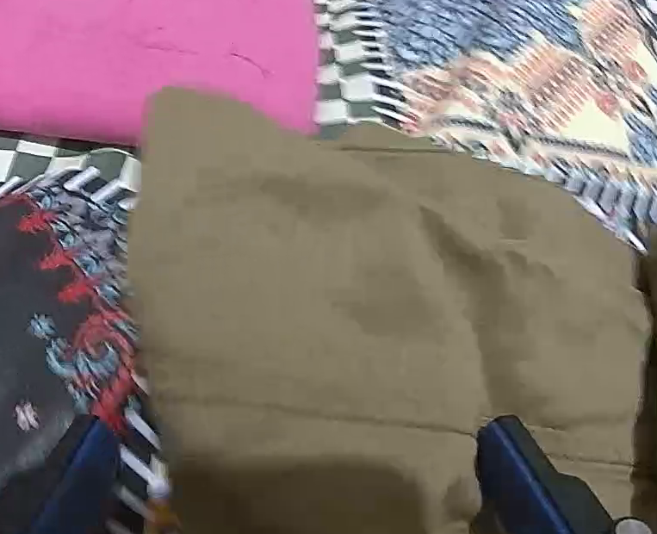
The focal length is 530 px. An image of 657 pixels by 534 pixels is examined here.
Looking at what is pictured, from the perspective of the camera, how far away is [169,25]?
0.208 meters

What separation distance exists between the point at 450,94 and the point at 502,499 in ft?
0.507

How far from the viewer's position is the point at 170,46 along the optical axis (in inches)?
7.88

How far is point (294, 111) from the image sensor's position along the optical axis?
0.198 meters

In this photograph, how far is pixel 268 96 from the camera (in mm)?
197

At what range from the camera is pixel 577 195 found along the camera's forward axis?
0.629ft

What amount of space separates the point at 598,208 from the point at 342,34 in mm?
153

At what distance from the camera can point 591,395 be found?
0.133 metres

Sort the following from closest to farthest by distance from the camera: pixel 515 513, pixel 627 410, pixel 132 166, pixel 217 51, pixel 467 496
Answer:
pixel 515 513 < pixel 467 496 < pixel 627 410 < pixel 132 166 < pixel 217 51

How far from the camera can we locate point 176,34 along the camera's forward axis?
205mm

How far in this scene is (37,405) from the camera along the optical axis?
116 mm

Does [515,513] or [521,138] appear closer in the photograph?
[515,513]

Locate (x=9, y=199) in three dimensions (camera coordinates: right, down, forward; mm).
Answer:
(-104, -23, 150)

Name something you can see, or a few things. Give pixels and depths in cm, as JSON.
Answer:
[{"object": "folded pink garment", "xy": [69, 28], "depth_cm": 19.2}, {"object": "patchwork bedspread", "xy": [509, 12], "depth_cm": 22.4}]

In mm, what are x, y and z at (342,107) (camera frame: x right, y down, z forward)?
(6, -69, 223)

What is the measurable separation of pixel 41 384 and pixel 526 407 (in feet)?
0.414

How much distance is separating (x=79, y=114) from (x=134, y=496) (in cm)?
13.4

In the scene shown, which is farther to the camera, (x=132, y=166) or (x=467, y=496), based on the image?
(x=132, y=166)
